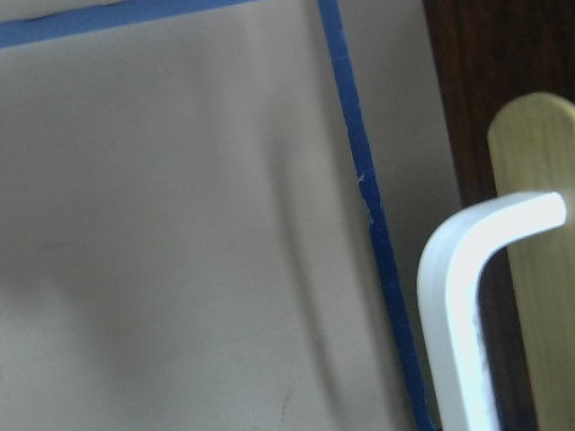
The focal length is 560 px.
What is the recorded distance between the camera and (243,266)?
0.856ft

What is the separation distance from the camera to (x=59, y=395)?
9.26 inches

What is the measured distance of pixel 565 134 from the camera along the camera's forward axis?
148 mm

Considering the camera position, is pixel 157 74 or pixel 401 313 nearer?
pixel 157 74

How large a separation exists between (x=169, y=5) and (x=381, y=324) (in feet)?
0.59

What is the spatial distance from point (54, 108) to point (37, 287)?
2.94 inches

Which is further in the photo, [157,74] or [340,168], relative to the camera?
[340,168]

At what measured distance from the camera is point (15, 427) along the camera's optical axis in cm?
23.0

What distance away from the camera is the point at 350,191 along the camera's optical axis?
0.28 m

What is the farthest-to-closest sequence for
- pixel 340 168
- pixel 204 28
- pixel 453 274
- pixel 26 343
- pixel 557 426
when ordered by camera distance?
pixel 340 168, pixel 204 28, pixel 26 343, pixel 557 426, pixel 453 274

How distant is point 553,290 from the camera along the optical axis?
0.16 m

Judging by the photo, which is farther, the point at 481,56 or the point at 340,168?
the point at 340,168

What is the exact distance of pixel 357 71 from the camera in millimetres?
277

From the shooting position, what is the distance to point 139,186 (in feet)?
0.80

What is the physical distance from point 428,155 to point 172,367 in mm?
164

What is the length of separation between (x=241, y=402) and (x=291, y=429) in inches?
1.18

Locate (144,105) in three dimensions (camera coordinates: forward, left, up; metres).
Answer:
(0.244, 0.062, 0.047)

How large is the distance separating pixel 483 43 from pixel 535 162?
4.0 centimetres

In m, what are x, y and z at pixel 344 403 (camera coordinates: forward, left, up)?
(0.280, -0.028, -0.094)

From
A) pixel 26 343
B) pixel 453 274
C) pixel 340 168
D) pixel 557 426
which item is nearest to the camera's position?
pixel 453 274

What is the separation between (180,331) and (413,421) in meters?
0.13

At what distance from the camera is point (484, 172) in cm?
18.2

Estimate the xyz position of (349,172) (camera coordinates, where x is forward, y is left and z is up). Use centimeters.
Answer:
(27.8, -3.0, 2.1)
